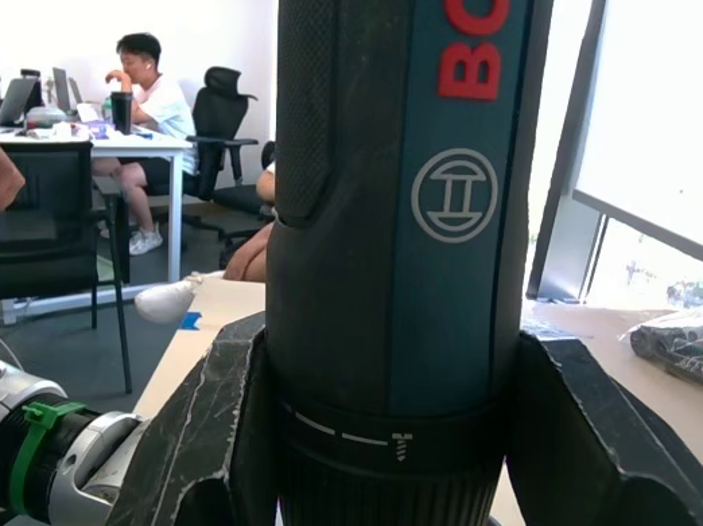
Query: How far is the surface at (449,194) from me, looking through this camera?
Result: 64 millimeters
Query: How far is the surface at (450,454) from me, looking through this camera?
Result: 74 millimeters
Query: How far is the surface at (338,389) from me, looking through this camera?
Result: 71 millimeters
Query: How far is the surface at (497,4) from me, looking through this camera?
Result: 61 millimeters
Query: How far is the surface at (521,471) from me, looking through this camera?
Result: 81 millimeters
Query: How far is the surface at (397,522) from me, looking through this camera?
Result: 78 millimeters
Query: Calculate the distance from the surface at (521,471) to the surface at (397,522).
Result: 20 millimeters
